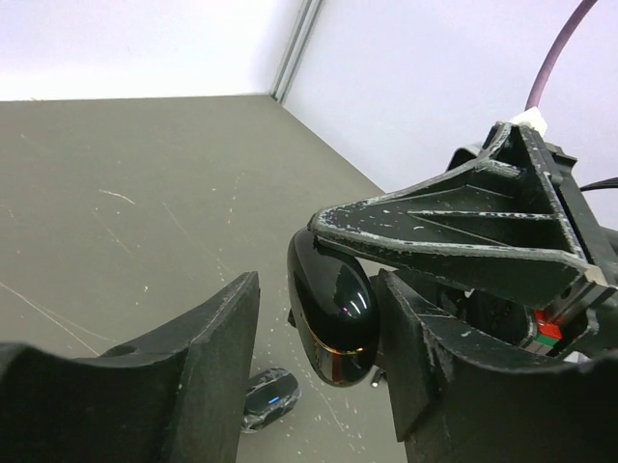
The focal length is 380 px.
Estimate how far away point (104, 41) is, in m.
0.535
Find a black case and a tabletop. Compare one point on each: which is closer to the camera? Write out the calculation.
Black case: at (333, 323), depth ≈ 11.2 cm
Tabletop: at (126, 222), depth ≈ 40.8 cm
Comparison: 11.2 < 40.8
Closer to the camera: black case
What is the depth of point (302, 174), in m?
0.637
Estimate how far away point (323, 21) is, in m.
0.761
